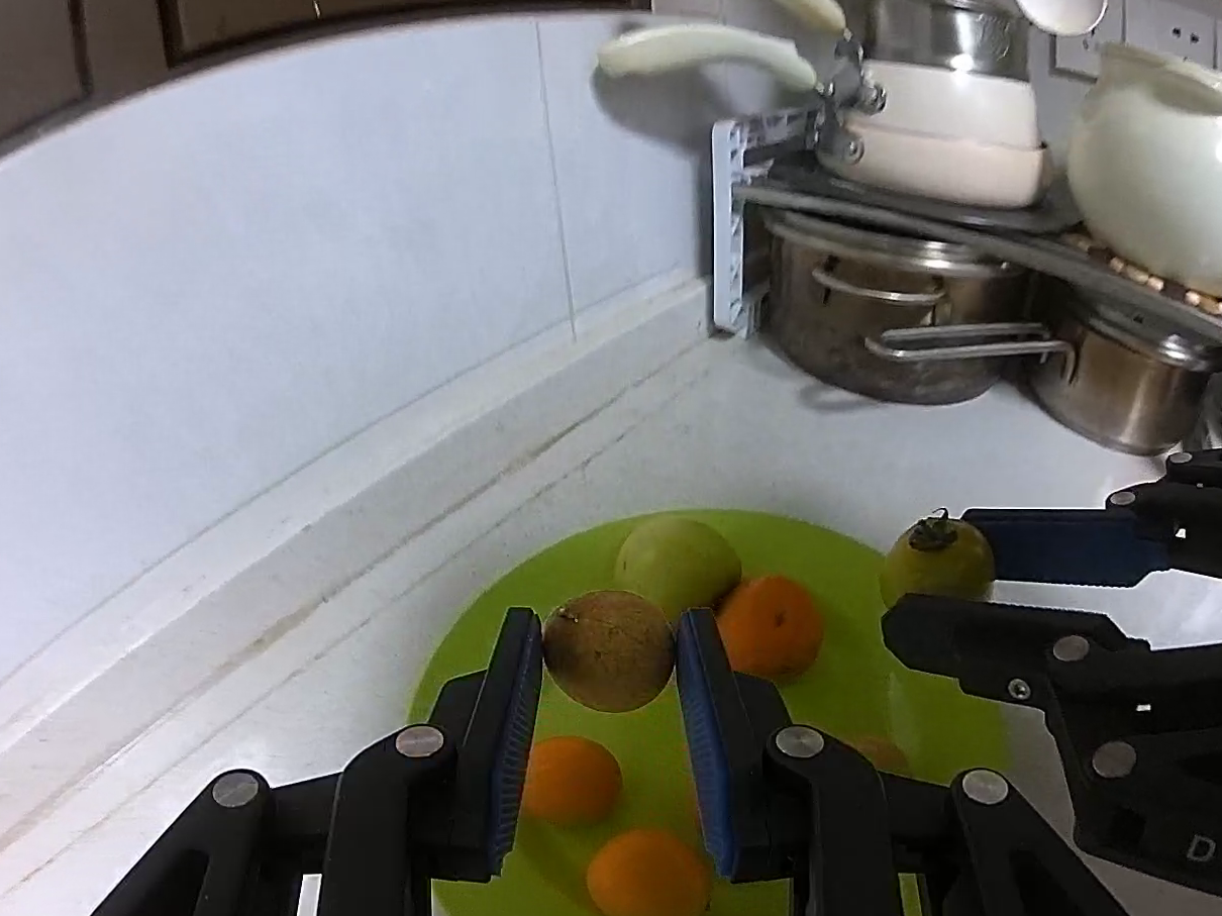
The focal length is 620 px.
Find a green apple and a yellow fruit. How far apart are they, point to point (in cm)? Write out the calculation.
Green apple: pixel (674, 564), depth ≈ 23.1 cm
Yellow fruit: pixel (645, 878), depth ≈ 15.0 cm
Gap in the image plane ≈ 8.3 cm
Depth gap = 23.1 - 15.0 = 8.1 cm
Total distance = sqrt(gap in the image plane^2 + depth gap^2) = sqrt(8.3^2 + 8.1^2) = 11.6 cm
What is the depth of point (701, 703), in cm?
9.1
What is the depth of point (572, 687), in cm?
11.9
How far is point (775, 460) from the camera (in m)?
0.351
